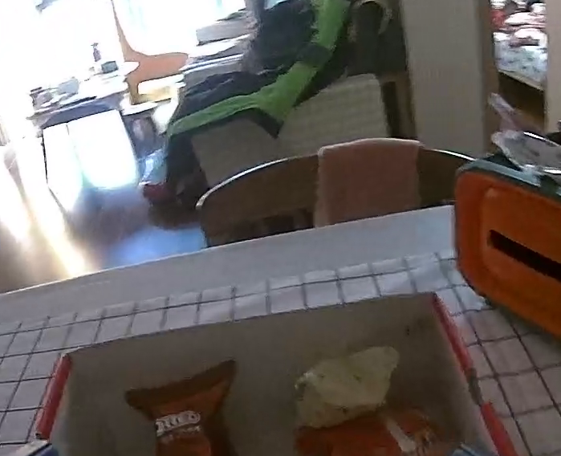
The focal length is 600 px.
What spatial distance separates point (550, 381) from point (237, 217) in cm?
57.6

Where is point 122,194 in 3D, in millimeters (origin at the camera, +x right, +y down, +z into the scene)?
(-898, -202, 3343)

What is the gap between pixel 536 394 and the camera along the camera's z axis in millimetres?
452

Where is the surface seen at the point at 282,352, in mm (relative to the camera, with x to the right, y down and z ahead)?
(2, 92, 437)

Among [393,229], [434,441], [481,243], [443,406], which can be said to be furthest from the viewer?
[393,229]

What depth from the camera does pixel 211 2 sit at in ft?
15.465

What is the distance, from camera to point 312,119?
80.92 inches

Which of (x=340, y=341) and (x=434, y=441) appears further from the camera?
(x=340, y=341)

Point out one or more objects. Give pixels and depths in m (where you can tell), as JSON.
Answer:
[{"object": "brown Oreo packet", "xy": [183, 417], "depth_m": 0.398}, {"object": "red-sided cardboard box", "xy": [481, 397]}, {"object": "orange-red packet", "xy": [367, 437], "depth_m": 0.372}]

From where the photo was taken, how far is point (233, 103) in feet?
6.467

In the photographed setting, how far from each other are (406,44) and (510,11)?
2105 millimetres

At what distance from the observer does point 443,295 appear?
598 millimetres

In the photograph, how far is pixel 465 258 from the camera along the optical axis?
56.2 centimetres

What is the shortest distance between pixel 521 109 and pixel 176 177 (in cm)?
227.1

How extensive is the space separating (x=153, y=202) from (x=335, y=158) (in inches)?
86.10

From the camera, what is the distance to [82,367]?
43.0 centimetres

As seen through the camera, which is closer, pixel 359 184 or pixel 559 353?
pixel 559 353

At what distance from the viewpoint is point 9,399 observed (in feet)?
1.833
